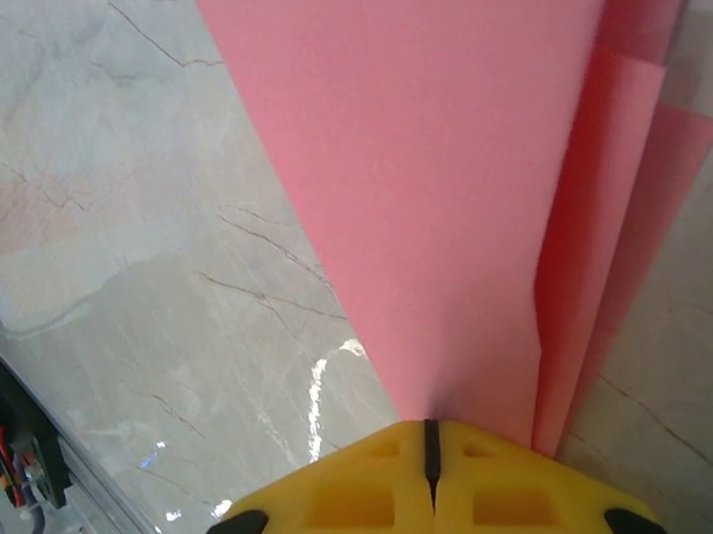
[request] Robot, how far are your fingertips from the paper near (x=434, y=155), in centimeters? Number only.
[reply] 5.2
